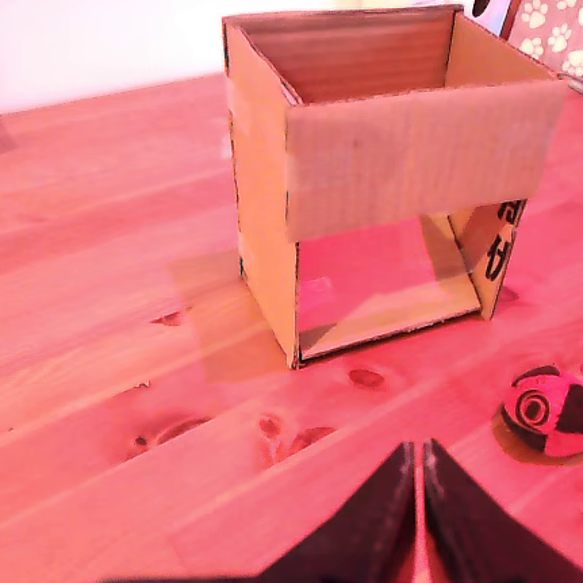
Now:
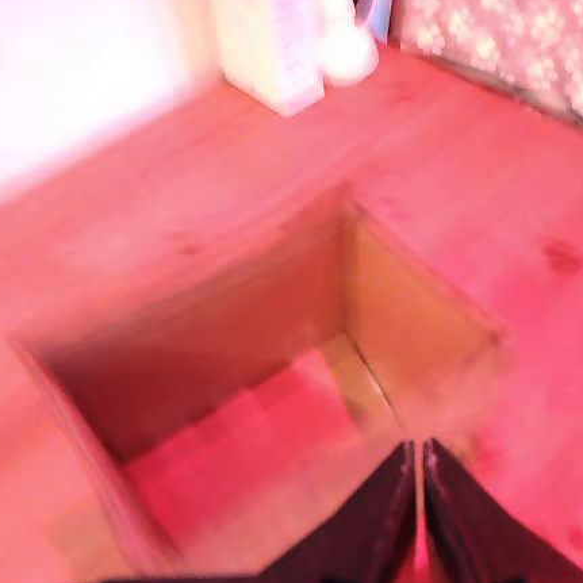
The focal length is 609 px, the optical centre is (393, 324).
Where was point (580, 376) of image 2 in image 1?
out of view
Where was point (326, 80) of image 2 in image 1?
hidden
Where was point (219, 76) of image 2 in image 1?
hidden
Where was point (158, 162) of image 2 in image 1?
hidden
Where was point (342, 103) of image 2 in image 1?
hidden
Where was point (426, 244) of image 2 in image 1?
hidden
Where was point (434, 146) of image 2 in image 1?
hidden
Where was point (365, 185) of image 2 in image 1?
hidden
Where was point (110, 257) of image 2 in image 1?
hidden
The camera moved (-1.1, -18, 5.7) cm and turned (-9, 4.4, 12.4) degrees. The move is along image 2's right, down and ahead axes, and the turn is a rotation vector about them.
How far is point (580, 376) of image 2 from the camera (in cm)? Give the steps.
Same point in image 1: out of view, so can't triangulate
Depth ≈ 41.7 cm
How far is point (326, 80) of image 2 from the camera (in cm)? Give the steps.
Same point in image 1: hidden, so can't triangulate
Depth ≈ 64.7 cm
